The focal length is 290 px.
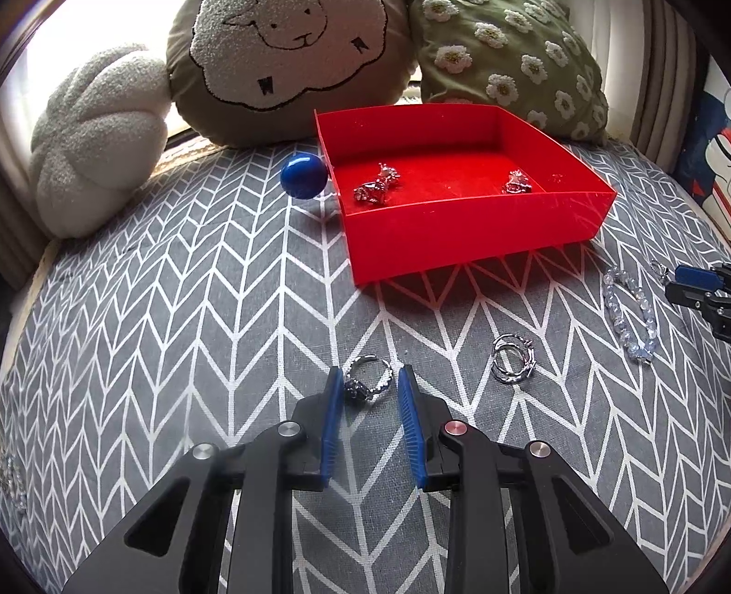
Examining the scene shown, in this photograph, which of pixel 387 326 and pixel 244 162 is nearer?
pixel 387 326

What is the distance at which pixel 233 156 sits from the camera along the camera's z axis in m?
0.319

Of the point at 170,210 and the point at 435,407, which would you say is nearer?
the point at 435,407

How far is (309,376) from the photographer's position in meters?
0.134

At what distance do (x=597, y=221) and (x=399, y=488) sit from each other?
220 mm

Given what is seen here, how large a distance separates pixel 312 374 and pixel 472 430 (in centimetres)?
8.3

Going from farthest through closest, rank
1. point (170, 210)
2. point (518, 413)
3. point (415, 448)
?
point (170, 210)
point (518, 413)
point (415, 448)

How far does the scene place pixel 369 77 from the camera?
279 mm

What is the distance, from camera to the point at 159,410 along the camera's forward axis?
12.2 centimetres

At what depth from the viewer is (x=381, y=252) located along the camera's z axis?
144 mm

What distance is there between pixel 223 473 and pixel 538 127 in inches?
18.25

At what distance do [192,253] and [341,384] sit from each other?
17.3 centimetres

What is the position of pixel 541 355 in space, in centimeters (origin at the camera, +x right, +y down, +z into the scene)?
(9.4, 3.1, 13.0)

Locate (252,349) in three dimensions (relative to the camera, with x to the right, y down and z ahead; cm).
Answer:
(-6.1, 2.9, 14.5)

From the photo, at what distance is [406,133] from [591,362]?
26.0 centimetres

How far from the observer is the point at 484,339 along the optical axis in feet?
0.454

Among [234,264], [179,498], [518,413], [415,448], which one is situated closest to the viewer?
[179,498]

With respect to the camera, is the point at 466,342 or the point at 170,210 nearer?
the point at 466,342

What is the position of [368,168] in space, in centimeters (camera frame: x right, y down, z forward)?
(0.2, -12.1, 25.0)

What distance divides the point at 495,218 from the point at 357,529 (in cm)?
16.5

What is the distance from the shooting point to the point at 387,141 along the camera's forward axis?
25.8cm

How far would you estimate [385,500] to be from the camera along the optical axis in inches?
3.78

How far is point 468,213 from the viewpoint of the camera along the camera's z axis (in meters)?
0.133
